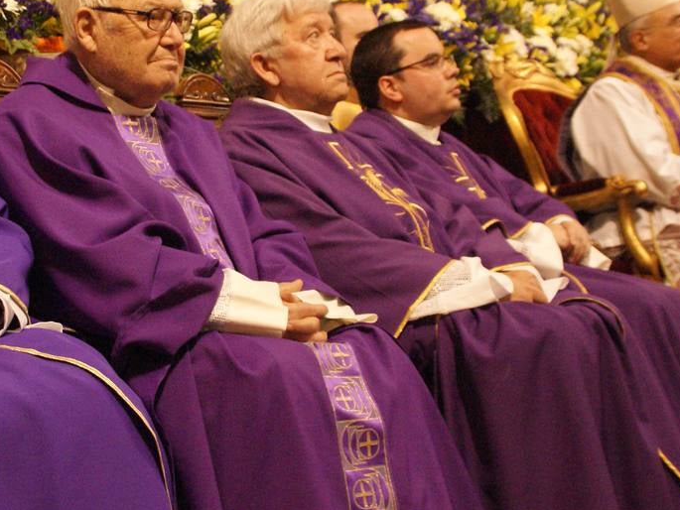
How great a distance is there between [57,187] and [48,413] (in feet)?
3.21

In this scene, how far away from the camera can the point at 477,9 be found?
6098 mm

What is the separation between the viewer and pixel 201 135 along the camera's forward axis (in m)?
3.56

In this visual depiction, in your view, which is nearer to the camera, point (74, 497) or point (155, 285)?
point (74, 497)

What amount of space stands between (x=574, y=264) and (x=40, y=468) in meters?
2.78

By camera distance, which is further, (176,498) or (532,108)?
(532,108)

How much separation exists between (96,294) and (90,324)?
0.08 metres

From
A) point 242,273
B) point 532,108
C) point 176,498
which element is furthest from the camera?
point 532,108

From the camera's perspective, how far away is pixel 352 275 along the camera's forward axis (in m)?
3.63

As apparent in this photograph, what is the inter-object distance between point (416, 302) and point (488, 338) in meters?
0.22

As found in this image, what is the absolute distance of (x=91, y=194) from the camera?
3.03 meters

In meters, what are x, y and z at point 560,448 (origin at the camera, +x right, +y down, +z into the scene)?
(0.56, 0.49, 3.36)

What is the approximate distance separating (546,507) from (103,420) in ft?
4.57

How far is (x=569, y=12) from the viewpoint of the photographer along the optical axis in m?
7.29

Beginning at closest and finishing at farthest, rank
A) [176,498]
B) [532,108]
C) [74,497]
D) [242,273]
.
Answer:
[74,497]
[176,498]
[242,273]
[532,108]

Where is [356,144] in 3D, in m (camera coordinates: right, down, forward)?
(0.05, -0.36, 4.20)

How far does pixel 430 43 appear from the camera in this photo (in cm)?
455

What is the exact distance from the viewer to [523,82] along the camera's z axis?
608 cm

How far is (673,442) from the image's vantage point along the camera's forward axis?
3716 millimetres

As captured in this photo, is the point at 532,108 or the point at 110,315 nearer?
the point at 110,315

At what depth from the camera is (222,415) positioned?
2770 millimetres

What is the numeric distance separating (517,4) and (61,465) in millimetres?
4983

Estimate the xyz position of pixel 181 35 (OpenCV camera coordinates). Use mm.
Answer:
(-417, -579, 3384)
